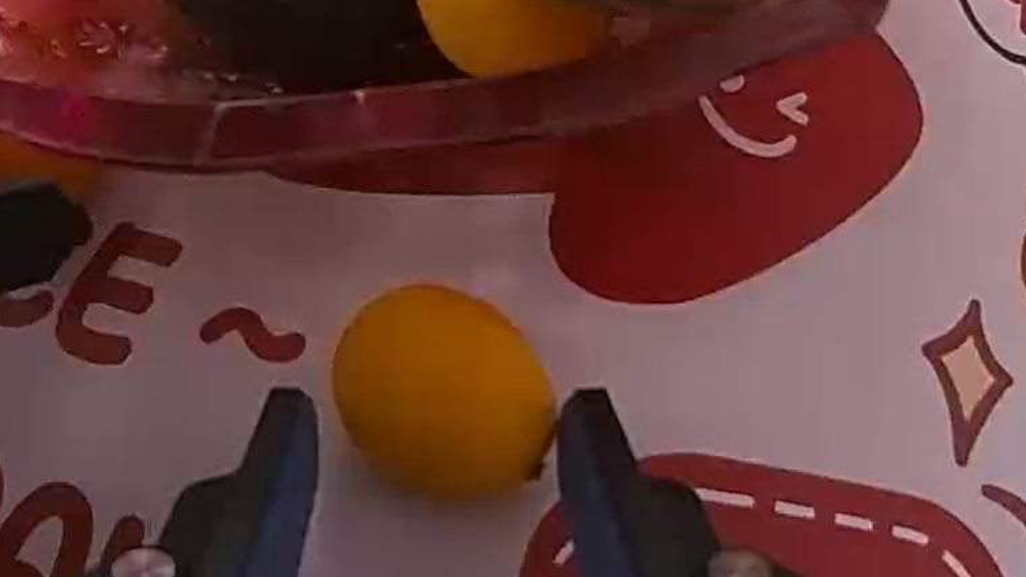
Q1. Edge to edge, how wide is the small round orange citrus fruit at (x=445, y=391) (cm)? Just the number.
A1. 3.1

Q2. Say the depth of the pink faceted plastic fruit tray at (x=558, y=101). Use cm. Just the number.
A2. 8.9

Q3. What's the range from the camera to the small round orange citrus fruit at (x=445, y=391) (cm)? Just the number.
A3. 11.7

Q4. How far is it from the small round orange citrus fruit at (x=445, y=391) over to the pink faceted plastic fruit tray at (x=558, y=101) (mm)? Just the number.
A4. 49

